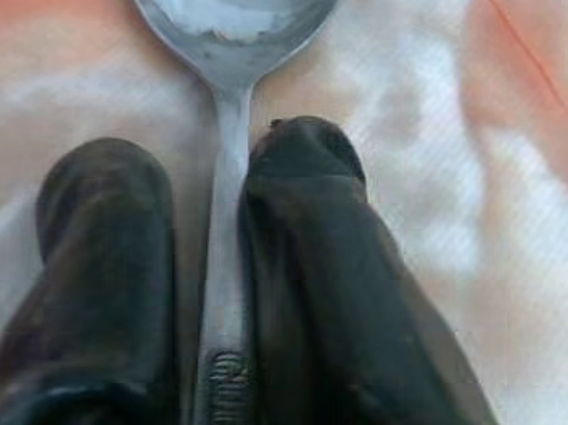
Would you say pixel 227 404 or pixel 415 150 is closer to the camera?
pixel 227 404

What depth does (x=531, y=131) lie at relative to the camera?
11.4cm

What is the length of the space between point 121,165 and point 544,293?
0.066m

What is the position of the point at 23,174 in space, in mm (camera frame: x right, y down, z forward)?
(-40, -6, 96)

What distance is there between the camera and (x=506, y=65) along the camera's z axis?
120mm

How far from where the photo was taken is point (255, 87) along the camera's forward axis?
0.121 meters

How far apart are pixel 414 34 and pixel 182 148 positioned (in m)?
0.046

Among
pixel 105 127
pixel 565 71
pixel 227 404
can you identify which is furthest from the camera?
pixel 565 71

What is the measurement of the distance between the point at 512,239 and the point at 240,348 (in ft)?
0.154

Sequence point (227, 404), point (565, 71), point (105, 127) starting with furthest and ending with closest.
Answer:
point (565, 71), point (105, 127), point (227, 404)

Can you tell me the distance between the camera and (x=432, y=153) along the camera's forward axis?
0.109 meters

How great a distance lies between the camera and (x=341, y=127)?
10.7 cm

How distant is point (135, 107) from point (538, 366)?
7.2cm

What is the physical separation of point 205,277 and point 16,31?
0.055 metres

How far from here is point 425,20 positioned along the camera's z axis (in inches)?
4.76

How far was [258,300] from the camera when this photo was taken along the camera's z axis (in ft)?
0.288

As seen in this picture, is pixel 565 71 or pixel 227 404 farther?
pixel 565 71

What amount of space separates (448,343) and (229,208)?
41 millimetres

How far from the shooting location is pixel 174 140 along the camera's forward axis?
0.107 meters

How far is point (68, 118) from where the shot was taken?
101mm

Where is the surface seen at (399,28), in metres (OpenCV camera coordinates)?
(0.020, -0.032, 0.119)

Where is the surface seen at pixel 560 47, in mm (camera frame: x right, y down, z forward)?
(49, -29, 123)
